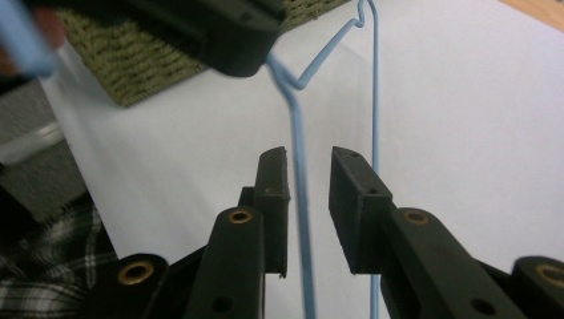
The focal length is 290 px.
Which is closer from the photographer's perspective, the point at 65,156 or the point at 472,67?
the point at 472,67

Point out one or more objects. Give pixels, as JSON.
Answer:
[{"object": "hanger", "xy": [297, 132]}]

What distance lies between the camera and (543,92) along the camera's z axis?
0.283 m

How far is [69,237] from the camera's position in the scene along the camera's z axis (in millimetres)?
286

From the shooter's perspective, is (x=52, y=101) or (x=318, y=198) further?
(x=52, y=101)

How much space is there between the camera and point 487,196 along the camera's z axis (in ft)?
0.756

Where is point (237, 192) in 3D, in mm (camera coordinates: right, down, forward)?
(-36, 27, 235)

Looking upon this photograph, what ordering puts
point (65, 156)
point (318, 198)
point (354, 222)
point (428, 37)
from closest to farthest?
1. point (354, 222)
2. point (318, 198)
3. point (428, 37)
4. point (65, 156)

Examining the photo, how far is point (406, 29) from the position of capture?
0.332 metres

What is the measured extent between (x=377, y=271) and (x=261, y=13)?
3.19 inches

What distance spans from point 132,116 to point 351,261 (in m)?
0.260

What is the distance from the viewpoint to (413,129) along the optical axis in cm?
26.3

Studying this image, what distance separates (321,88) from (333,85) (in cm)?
1.3

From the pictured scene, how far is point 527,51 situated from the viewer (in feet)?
1.024

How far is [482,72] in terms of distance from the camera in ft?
0.976

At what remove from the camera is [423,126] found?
0.264 metres

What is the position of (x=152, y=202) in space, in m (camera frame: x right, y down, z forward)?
(-0.104, 0.035, 0.231)

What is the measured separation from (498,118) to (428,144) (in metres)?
0.077
